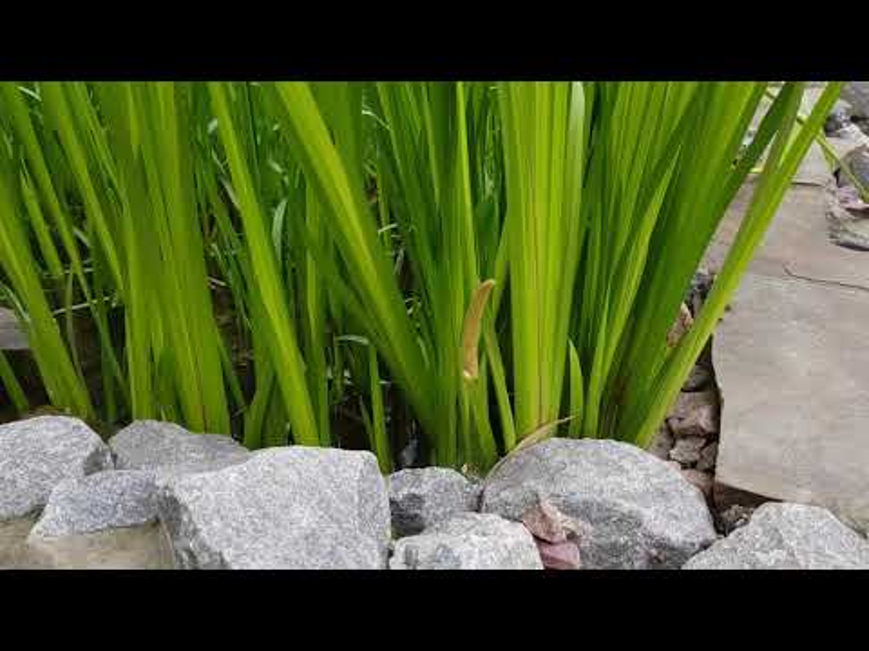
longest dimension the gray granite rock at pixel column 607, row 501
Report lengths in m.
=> 0.19 m.
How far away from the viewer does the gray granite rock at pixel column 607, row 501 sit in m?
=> 1.21 m.
